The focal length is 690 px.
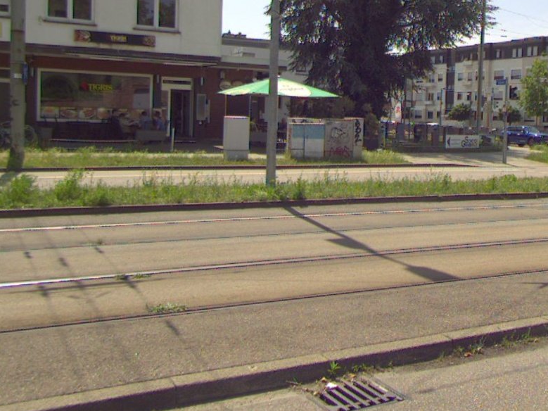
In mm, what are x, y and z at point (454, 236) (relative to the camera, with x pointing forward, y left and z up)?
(8796, -2332, -385)

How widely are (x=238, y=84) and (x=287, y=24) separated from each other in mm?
10301

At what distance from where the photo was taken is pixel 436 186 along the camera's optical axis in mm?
13392

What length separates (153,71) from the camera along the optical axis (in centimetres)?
3015

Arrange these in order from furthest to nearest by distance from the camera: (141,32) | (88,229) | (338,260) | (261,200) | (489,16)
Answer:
1. (489,16)
2. (141,32)
3. (261,200)
4. (88,229)
5. (338,260)

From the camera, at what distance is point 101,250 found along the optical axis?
25.2ft

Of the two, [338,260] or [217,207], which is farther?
[217,207]

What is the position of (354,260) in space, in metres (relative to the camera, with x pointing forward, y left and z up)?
(7.35, -0.87, -0.56)

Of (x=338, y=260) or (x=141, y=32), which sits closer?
(x=338, y=260)

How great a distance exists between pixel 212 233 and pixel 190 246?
861 mm

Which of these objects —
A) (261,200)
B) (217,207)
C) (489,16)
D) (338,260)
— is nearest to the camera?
(338,260)

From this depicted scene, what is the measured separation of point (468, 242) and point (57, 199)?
5920 mm

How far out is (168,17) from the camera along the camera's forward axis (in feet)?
106

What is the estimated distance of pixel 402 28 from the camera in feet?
124

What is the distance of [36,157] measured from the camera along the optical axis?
65.8 ft

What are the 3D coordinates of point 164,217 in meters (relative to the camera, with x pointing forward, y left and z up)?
(10.01, 1.51, -0.15)

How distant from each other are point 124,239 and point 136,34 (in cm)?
2072

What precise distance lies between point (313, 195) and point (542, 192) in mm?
5246

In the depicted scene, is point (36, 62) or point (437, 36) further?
point (437, 36)

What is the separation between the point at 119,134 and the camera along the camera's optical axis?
29418mm

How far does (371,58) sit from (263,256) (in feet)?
108

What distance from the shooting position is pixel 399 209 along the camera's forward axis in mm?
11179

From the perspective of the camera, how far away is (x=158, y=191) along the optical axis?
1133 centimetres
